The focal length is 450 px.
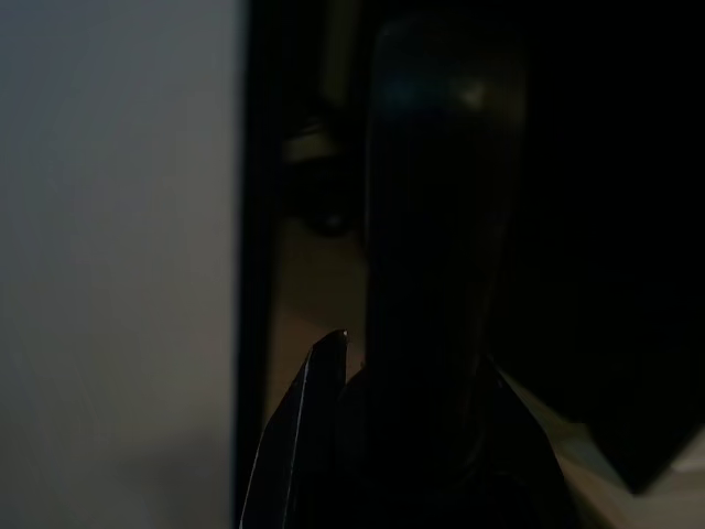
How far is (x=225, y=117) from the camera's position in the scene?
1.109ft

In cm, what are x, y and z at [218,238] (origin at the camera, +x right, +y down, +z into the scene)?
(-11.9, -1.8, 39.7)

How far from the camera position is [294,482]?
0.063m

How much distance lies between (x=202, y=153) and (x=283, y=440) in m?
0.320

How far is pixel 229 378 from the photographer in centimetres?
49.1

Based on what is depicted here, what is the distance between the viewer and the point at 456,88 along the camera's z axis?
5.0 cm

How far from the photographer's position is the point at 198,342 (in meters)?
0.454

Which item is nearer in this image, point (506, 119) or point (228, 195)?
point (506, 119)

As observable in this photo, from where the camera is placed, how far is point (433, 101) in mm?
50

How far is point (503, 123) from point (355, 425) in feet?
0.159

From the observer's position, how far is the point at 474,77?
0.163 ft

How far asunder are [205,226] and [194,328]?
0.116 meters

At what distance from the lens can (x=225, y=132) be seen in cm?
34.5

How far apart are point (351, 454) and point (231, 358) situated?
1.434ft

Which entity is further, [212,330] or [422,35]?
[212,330]

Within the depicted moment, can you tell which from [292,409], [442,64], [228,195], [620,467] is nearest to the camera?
[442,64]

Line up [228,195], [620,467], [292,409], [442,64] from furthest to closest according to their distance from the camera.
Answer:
1. [620,467]
2. [228,195]
3. [292,409]
4. [442,64]

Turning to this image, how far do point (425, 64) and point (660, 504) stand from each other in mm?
1108

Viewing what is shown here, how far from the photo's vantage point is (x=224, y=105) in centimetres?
33.2

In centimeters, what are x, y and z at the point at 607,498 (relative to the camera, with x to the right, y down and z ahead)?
(48.6, 45.8, 85.1)

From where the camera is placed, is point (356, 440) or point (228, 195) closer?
point (356, 440)

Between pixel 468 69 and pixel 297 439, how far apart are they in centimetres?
5.7

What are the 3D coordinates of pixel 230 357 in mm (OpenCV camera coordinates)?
(-130, 105, 476)
